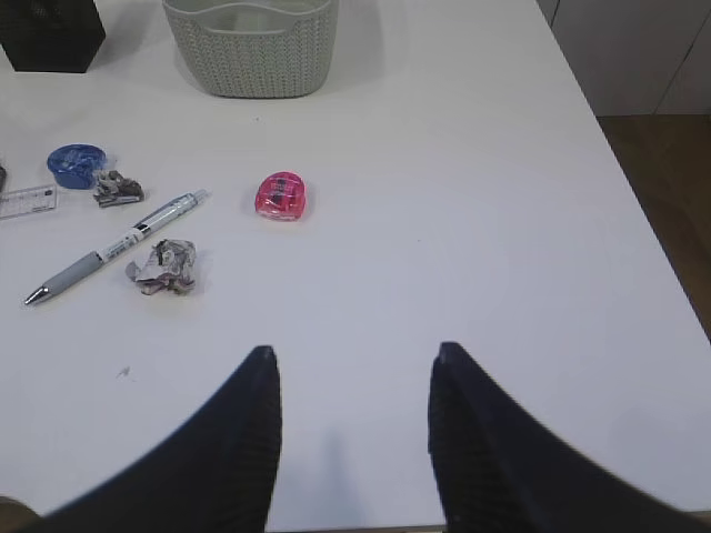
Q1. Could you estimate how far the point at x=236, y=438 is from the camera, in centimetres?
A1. The camera is 8.1 centimetres from the point at x=236, y=438.

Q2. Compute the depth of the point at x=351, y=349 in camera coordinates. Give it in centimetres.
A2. Somewhere near 36.3 centimetres.

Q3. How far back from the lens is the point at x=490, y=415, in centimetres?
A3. 8.6 centimetres, roughly.

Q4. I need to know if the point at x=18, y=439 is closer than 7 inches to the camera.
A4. No

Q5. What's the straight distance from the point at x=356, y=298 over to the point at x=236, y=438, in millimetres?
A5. Looks like 307 millimetres.

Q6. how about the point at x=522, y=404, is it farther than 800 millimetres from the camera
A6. No

